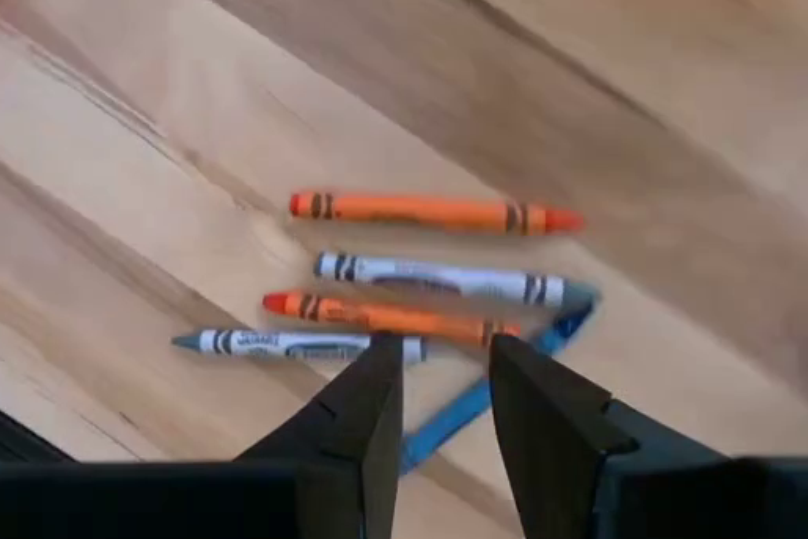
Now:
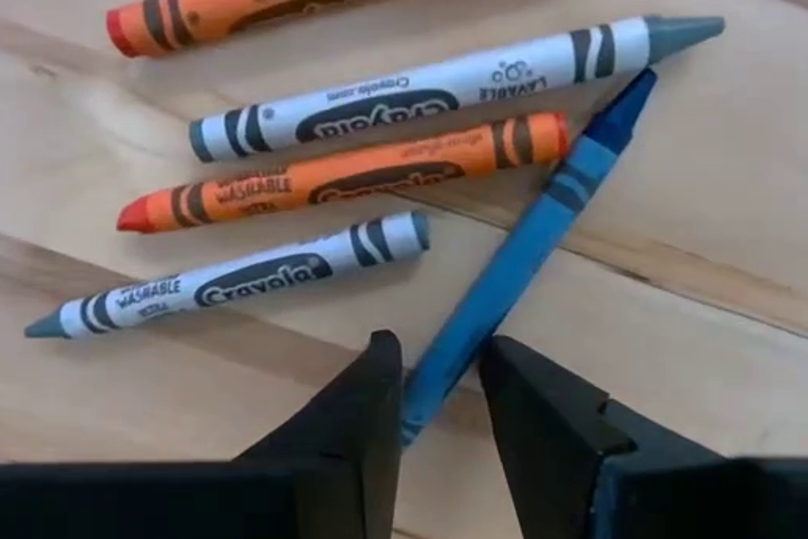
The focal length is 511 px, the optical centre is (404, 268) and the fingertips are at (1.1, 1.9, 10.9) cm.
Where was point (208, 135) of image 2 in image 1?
[324, 265]
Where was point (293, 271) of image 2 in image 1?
[347, 352]
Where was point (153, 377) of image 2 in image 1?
[238, 388]
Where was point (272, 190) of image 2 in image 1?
[357, 315]
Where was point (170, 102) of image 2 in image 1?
[304, 240]
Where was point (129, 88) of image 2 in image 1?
[284, 227]
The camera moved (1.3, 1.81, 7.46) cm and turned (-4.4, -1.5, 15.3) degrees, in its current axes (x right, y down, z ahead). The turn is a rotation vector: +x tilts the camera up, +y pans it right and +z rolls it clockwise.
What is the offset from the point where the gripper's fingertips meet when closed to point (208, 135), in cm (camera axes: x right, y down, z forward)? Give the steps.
Same point in image 1: (324, 265)
Lens distortion: small
Without the rotation = (324, 265) rotated by (4.4, 1.5, -15.3) degrees = (334, 246)
Disparity in x = 334 - 208 = 126 px
Pixels from centre = 334 - 404 = -70 px
Depth = (focal length * move right - pixels from centre * move ahead) / disparity = (511 * 1.3 - (-70) * 7.46) / 126 = (664.3 - (-522.2)) / 126 = 1186.5 / 126 = 9.4 cm
Right of the camera = (x - centre x) * depth / focal length = (208 - 404) * 9.4 / 511 = -3.6 cm
Down from the camera = (y - centre y) * depth / focal length = (135 - 268) * 9.4 / 511 = -2.4 cm
Offset = (right, down, depth) - fingertips = (-3.6, -2.4, 9.4) - (1.1, 1.9, 10.9) = (-4.7, -4.3, -1.5) cm
Would the fingertips close on that exact spot? no
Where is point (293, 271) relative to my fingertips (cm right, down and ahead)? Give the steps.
Same point in image 1: (347, 352)
Lens distortion: small
Without the rotation = (347, 352) rotated by (4.4, 1.5, -15.3) degrees = (380, 323)
Disparity in x = 380 - 293 = 87 px
Pixels from centre = 380 - 404 = -24 px
Depth = (focal length * move right - pixels from centre * move ahead) / disparity = (511 * 1.3 - (-24) * 7.46) / 87 = (664.3 - (-179.04)) / 87 = 843.34 / 87 = 9.7 cm
Right of the camera = (x - centre x) * depth / focal length = (293 - 404) * 9.7 / 511 = -2.1 cm
Down from the camera = (y - centre y) * depth / focal length = (271 - 268) * 9.7 / 511 = 0.1 cm
Offset = (right, down, depth) - fingertips = (-2.1, 0.1, 9.7) - (1.1, 1.9, 10.9) = (-3.2, -1.8, -1.2) cm
Would the fingertips close on that exact spot? no
